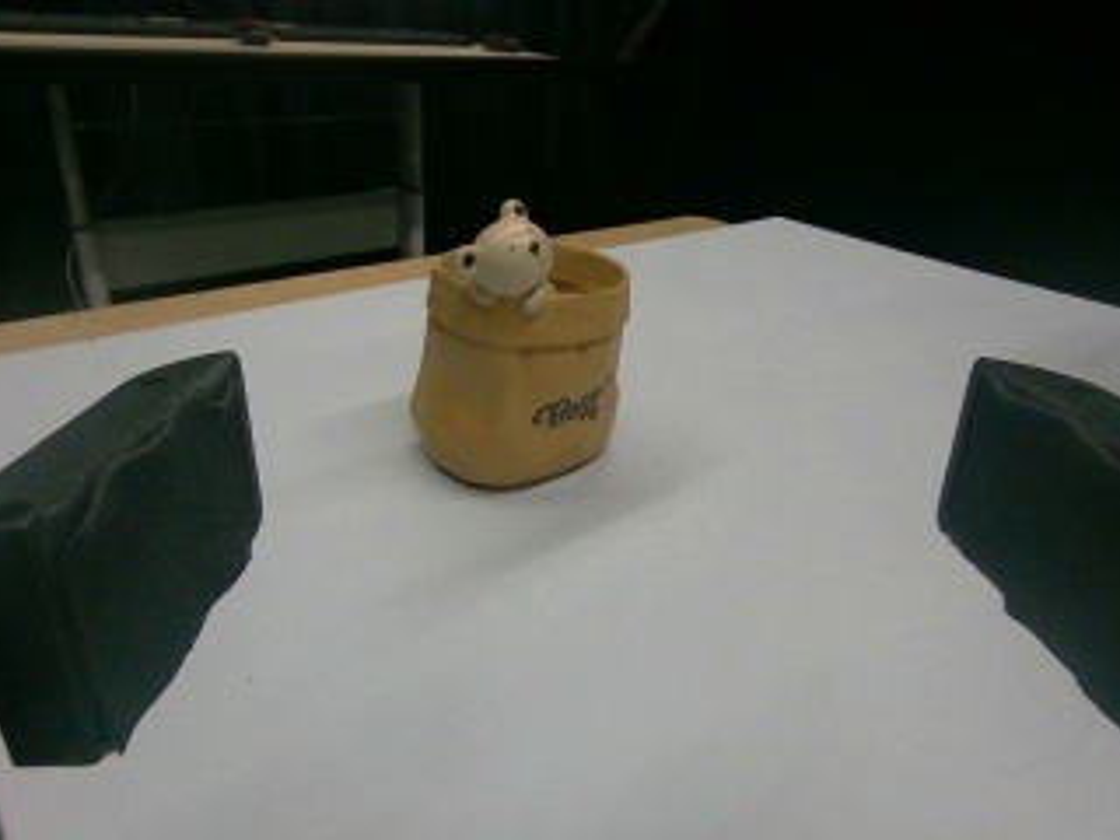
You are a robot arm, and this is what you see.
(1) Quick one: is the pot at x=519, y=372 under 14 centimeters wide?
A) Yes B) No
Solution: A
